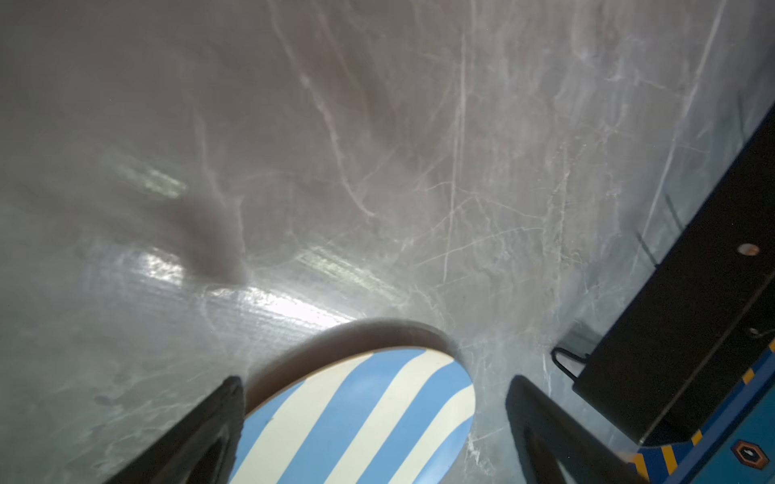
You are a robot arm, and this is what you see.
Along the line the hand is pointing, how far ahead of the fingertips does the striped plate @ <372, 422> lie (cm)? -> 4.8 centimeters
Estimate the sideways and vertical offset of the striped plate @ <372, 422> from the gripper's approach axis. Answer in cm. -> left 0.4 centimeters; down 9.8 centimeters
